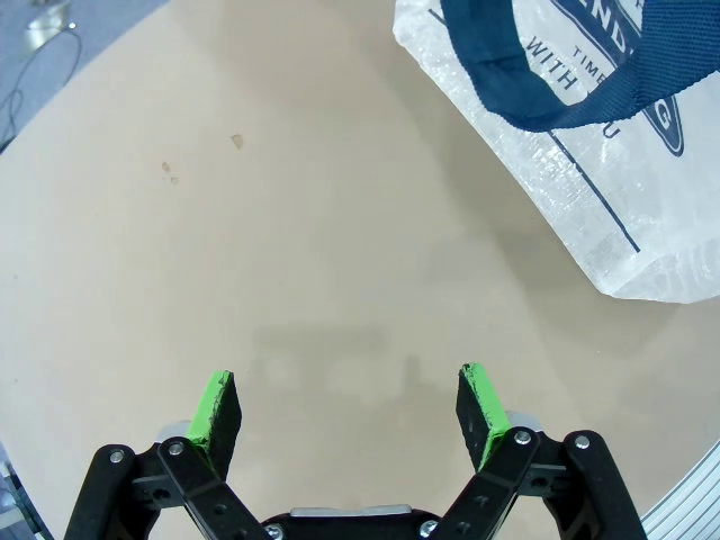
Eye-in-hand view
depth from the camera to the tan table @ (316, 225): 26 cm.
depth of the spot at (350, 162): 26 cm.
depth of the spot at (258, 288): 26 cm.
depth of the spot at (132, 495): 8 cm.
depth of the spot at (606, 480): 8 cm.
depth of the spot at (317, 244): 26 cm.
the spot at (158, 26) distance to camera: 29 cm.
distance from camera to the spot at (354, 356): 25 cm.
